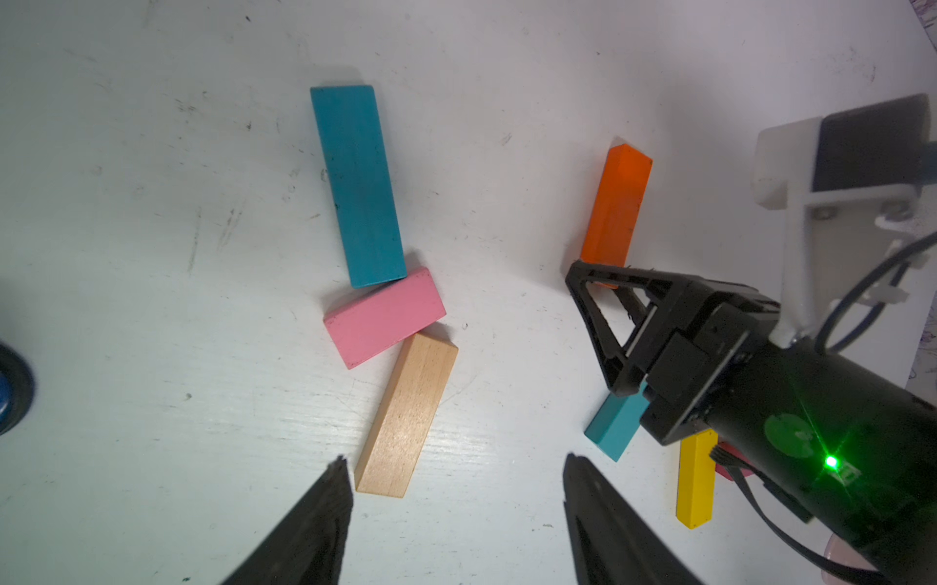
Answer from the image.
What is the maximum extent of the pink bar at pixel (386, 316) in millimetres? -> 58
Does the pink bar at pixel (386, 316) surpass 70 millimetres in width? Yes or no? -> no
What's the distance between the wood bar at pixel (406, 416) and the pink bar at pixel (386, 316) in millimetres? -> 56
